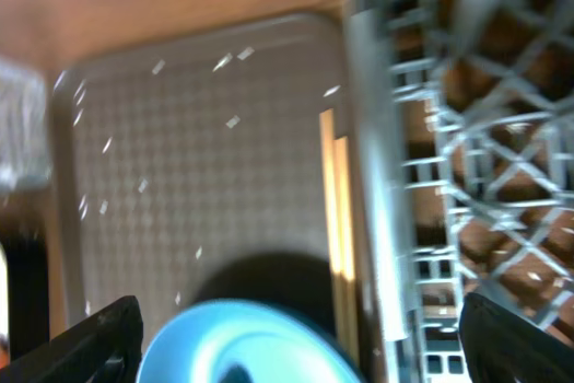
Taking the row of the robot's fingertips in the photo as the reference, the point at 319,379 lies below it.
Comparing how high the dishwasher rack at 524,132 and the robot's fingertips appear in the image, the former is higher.
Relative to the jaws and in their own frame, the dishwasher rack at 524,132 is 141 millimeters to the right, 13 millimeters up and 153 millimeters forward.
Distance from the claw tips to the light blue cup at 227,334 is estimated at 227 millimeters.
